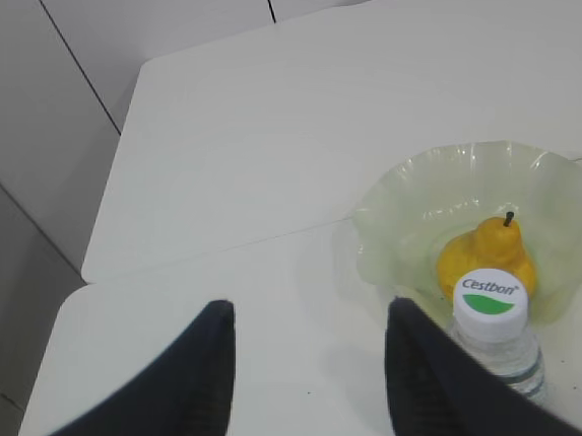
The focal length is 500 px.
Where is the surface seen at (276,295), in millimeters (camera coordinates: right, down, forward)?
(-14, 76, 490)

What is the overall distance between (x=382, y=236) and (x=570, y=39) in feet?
1.51

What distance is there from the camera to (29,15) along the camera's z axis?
0.93 metres

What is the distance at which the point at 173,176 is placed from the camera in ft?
2.25

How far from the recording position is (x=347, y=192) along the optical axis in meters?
0.57

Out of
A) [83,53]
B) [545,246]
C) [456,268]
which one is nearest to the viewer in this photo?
[456,268]

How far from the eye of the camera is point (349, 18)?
3.008ft

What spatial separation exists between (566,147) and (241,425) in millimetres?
435

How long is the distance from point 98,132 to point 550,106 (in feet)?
2.97

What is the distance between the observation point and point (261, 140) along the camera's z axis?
0.70m

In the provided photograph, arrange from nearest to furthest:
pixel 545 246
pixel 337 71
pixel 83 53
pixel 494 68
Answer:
pixel 545 246 → pixel 494 68 → pixel 337 71 → pixel 83 53

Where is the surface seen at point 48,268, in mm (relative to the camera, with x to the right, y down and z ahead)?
(-622, 128, 1307)

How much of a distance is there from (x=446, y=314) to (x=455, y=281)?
35mm

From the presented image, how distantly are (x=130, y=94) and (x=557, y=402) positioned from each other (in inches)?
38.01

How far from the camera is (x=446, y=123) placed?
62.2cm

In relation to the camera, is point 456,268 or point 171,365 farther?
point 456,268

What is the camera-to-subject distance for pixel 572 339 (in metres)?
0.39

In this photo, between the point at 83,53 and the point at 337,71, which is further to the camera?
the point at 83,53

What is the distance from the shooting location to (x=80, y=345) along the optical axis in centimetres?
51.1

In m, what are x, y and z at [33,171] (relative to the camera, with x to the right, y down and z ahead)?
(-0.596, -0.108, 1.173)

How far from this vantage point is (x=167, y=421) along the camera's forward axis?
0.235 ft

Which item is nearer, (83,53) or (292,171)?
(292,171)

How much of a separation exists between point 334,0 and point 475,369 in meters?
1.00
